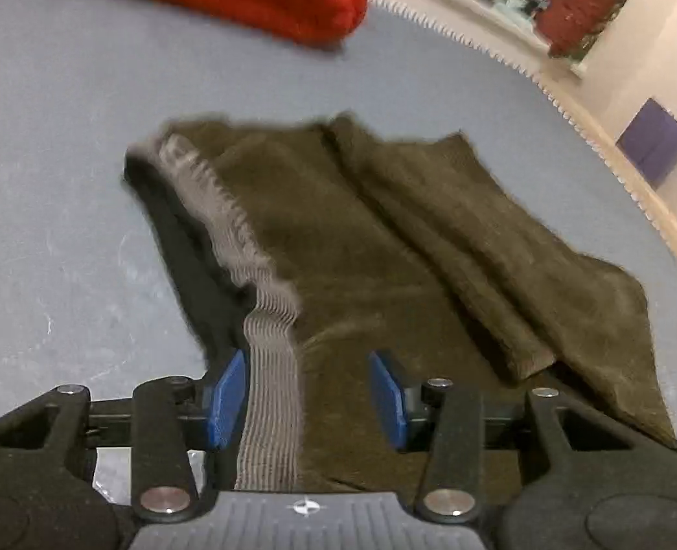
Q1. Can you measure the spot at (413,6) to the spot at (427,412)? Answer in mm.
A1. 1329 mm

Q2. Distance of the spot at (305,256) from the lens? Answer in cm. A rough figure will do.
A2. 36 cm

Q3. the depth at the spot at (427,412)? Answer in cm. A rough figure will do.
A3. 10 cm

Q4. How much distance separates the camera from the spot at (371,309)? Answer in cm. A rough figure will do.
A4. 36 cm

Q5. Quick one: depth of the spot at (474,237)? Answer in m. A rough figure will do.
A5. 0.44 m

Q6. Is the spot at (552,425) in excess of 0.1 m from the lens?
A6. nope

